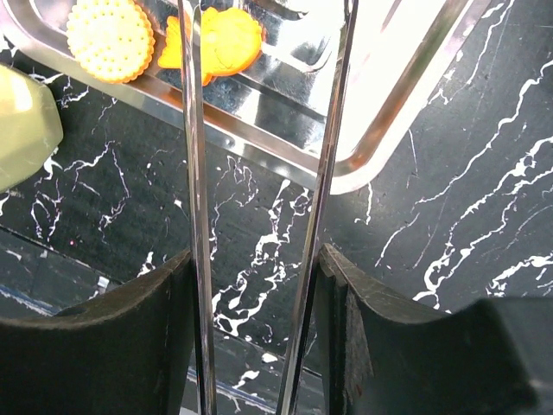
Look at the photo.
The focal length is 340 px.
Question: Answer down or up: on screen, which way is the tray @ 265,111 from the orange fish-shaped cake @ 231,35?
Answer: down

Question: Say left or right: where is the orange fish-shaped cake @ 231,35 relative to the gripper in the picture?
Answer: left

